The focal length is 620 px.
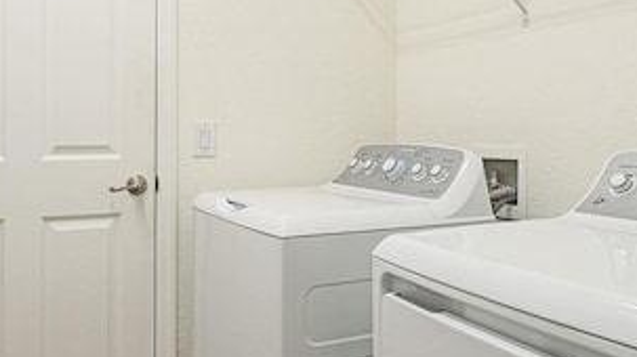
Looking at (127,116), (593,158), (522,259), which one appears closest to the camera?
(522,259)

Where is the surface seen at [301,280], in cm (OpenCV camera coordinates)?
(-4, 23, 138)

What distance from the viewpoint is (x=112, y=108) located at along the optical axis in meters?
1.90

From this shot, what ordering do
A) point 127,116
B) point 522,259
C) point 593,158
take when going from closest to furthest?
point 522,259
point 593,158
point 127,116

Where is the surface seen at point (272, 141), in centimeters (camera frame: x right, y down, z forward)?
(-17, -13, 215)

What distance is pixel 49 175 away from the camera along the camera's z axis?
182cm

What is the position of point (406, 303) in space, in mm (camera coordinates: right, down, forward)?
(141, 204, 1025)

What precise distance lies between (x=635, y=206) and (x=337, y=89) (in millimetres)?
1232

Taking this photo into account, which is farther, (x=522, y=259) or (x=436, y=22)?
(x=436, y=22)

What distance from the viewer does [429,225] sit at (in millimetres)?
1534

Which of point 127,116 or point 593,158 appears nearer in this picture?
point 593,158

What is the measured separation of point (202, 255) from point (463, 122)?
0.94m

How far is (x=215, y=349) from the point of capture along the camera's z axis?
1.73 meters

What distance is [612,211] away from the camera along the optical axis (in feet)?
4.15

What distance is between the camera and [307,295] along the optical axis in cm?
139

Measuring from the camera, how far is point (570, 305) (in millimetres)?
758

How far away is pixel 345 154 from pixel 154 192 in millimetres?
715

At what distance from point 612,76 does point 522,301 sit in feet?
3.23

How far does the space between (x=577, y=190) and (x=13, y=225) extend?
1.59 metres

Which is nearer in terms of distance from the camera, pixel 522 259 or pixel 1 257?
pixel 522 259

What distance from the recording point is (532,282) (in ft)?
2.67

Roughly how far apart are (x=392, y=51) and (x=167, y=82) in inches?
35.1

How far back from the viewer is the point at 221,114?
2.06 metres
